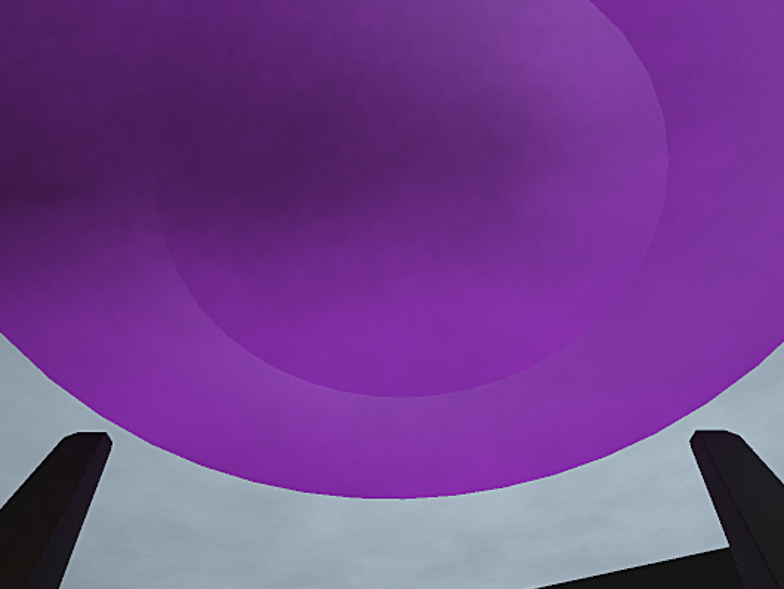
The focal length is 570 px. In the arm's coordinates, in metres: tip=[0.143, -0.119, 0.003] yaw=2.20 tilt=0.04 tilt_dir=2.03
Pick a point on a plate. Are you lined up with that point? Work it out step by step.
Plate: pixel (395, 216)
Spot straight below the gripper: (388, 220)
Offset right in the picture ~ 0.002 m
Offset up in the picture ~ 0.001 m
Picture right, in the arm's axes = (cos(yaw), sin(yaw)) = (cos(2.20), sin(2.20)) = (-0.589, 0.808)
Picture up, in the arm's axes = (-sin(yaw), cos(yaw)) = (-0.808, -0.589)
Move = offset right * picture right + offset up * picture up = 0.002 * (-0.589, 0.808) + 0.001 * (-0.808, -0.589) = (-0.002, 0.001) m
Goal = tip + move = (0.143, -0.119) + (-0.002, 0.001) = (0.141, -0.118) m
Distance to move = sqrt((-0.002)**2 + 0.001**2) = 0.002 m
Lined up (within 0.02 m)? 0.002 < 0.02, so yes
